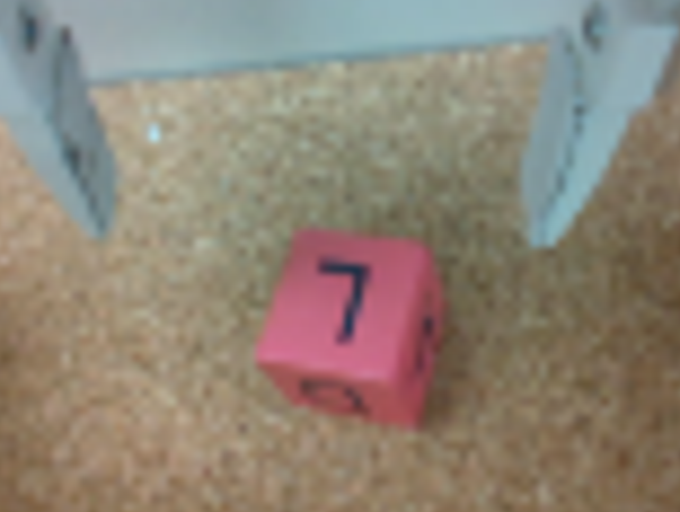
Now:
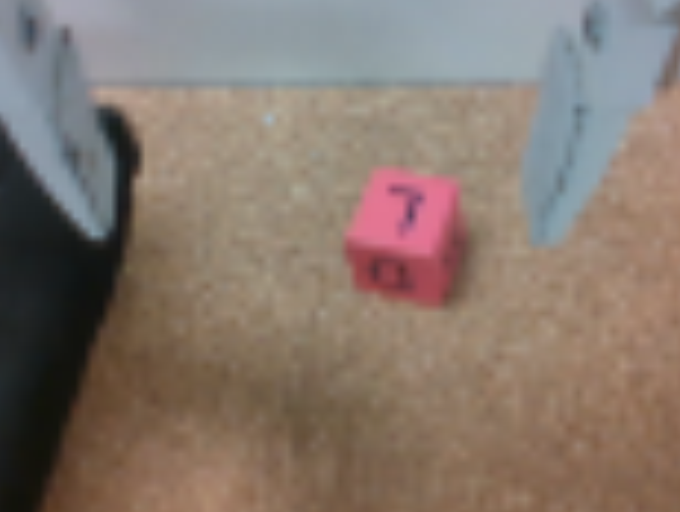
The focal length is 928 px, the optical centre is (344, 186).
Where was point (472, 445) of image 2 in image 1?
out of view
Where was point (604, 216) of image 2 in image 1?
[656, 254]
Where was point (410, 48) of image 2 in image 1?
[346, 11]
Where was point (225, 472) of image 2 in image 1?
out of view
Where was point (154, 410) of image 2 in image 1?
out of view
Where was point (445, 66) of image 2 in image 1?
[402, 30]
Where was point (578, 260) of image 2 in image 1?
[622, 332]
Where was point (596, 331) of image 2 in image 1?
[659, 455]
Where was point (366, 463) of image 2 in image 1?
out of view
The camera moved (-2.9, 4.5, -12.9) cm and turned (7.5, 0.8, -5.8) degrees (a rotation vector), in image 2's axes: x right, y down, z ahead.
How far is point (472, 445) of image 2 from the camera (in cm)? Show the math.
In image 1: out of view, so can't triangulate
Estimated depth ≈ 31.8 cm
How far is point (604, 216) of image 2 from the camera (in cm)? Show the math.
In image 1: (656, 254)
Lens distortion: small
With the camera's turn undone = (656, 254) rotated by (-7.5, -0.8, 5.8) degrees = (633, 409)
Disparity in y = 409 - 216 = 193 px
Pixels from centre = 409 - 186 = 223 px
Depth = (focal length · move down - pixels from centre · move ahead) / disparity = (928 · 4.5 - 223 · (-12.9)) / 193 = (4176 - (-2876.7)) / 193 = 7052.7 / 193 = 36.5 cm
